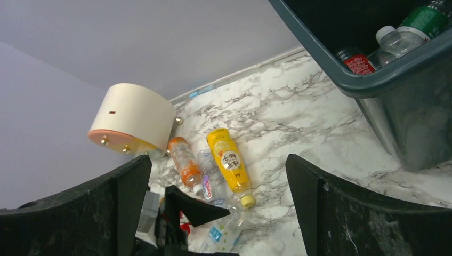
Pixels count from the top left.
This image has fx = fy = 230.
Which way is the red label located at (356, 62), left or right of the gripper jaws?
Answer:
right
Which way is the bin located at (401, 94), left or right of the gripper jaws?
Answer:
right
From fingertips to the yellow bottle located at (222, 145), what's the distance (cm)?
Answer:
44.7 cm
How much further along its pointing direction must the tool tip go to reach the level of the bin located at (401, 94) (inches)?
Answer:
2.0 in
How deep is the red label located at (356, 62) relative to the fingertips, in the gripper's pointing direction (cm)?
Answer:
26.0 cm
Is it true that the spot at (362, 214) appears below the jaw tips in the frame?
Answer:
yes
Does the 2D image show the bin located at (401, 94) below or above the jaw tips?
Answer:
above
